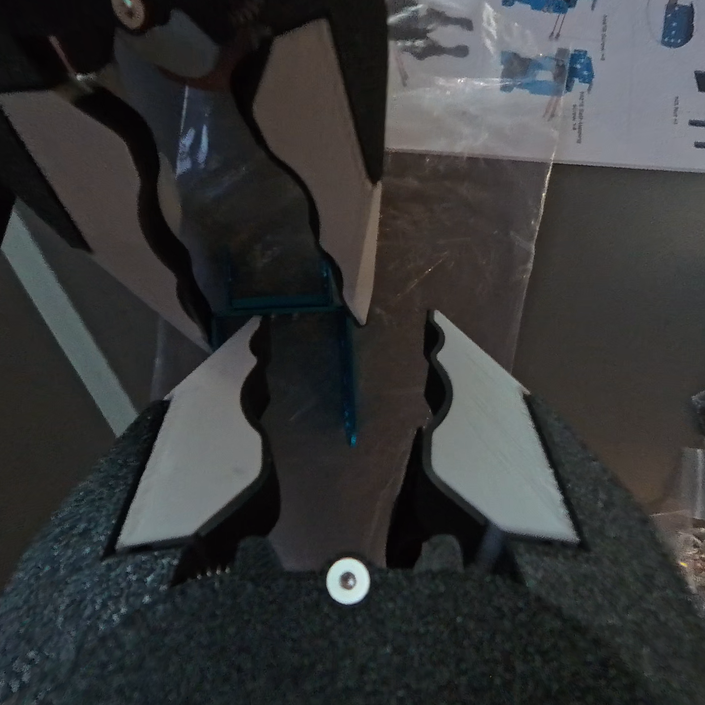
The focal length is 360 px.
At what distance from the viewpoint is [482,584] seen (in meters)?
0.051

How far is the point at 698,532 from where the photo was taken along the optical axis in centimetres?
22.2

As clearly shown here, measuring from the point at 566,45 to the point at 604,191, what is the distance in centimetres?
7.6

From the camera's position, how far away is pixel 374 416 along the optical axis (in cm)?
18.5

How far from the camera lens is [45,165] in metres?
0.093

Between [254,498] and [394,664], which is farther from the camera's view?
[254,498]

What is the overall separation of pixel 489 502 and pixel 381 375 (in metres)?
0.119

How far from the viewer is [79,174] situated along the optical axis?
0.095 m

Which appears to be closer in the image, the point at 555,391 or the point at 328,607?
the point at 328,607

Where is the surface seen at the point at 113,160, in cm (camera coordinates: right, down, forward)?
(-6.3, -5.1, 9.4)

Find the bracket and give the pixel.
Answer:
(285, 297)

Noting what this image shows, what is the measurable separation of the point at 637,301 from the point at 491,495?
20.2 cm

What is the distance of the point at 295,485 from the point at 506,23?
25.1 cm

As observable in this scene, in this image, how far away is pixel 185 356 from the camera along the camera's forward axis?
16.6 cm

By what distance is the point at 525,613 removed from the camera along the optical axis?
48 mm

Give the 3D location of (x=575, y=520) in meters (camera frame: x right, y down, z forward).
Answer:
(0.039, 0.029, 0.064)

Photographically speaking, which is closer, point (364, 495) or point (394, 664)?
point (394, 664)

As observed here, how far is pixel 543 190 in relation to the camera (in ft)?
0.620

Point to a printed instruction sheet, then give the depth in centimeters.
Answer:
(620, 60), 18.9 centimeters
